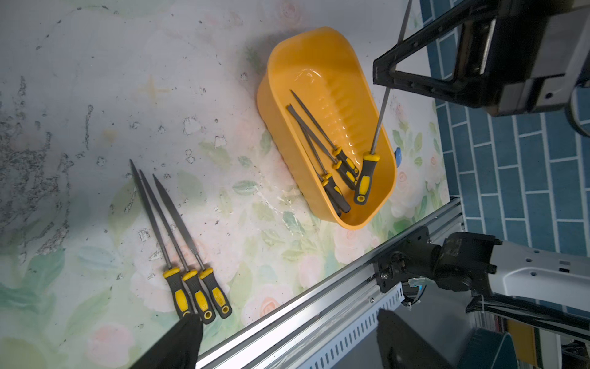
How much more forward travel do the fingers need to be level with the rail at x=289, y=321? 0.130 metres
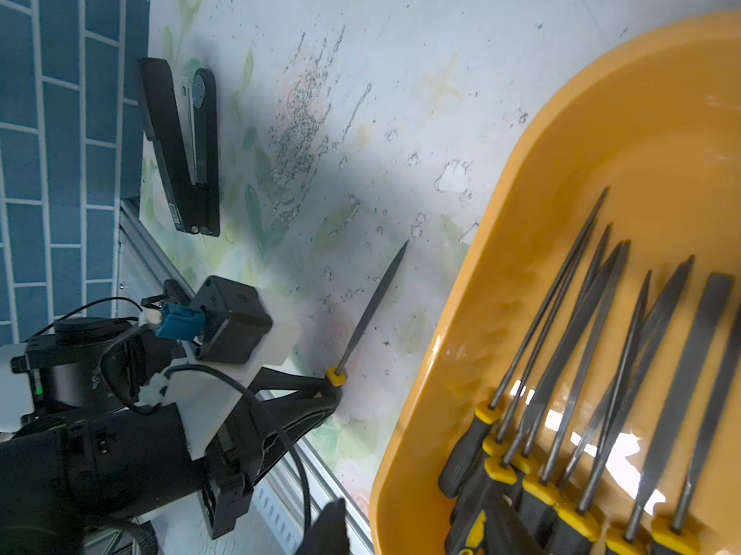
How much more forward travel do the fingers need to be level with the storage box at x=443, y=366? 0.068 metres
